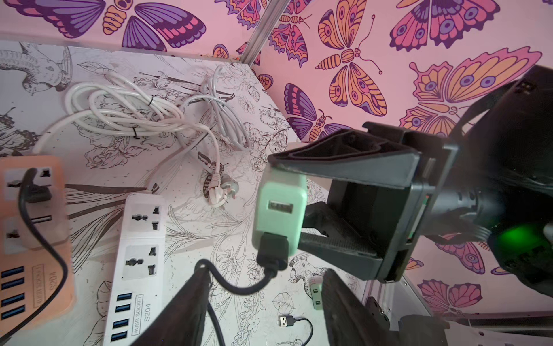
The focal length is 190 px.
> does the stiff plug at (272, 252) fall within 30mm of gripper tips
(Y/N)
Y
